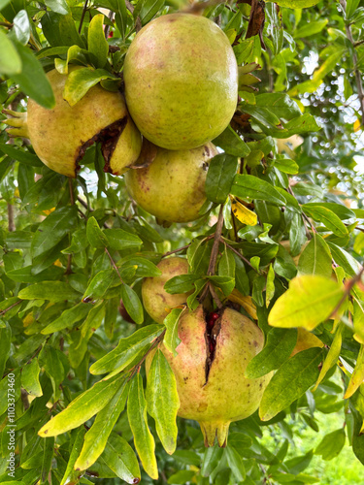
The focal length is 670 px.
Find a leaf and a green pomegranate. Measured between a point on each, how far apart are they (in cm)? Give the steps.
Leaf: pixel (142, 427), depth ≈ 47.7 cm
Green pomegranate: pixel (216, 370), depth ≈ 49.9 cm
Difference in the image plane ≈ 6.6 cm
Depth difference = 49.9 - 47.7 = 2.2 cm
Straight-line distance = √(difference in the image plane² + depth difference²) = √(6.6² + 2.2²) = 7.0 cm
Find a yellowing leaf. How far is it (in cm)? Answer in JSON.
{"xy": [306, 303], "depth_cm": 33.6}
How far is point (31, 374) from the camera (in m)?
0.542
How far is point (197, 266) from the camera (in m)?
0.554
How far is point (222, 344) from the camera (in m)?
0.504
